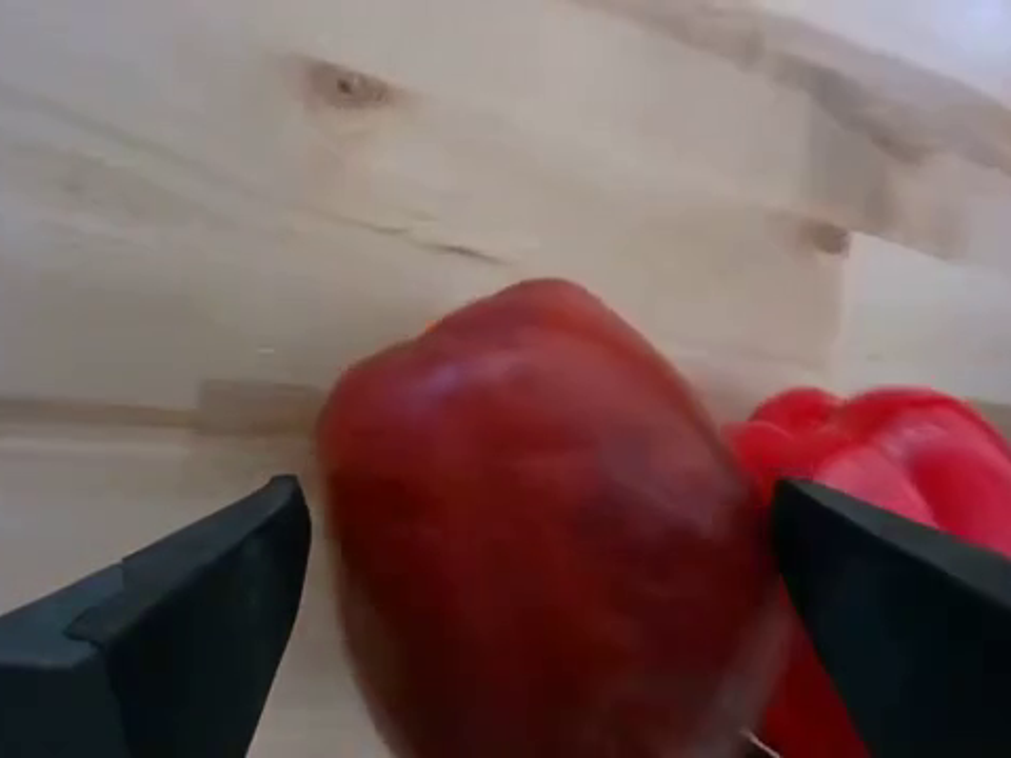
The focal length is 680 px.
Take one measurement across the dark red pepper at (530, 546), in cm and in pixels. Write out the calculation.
Physical span ≈ 6.1 cm
Edges: (340, 601), (747, 484)
Span in pixels = sqrt((747 - 340)^2 + (601 - 484)^2) = 423 px
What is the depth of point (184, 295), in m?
0.128
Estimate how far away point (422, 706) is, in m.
0.088
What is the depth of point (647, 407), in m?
0.095
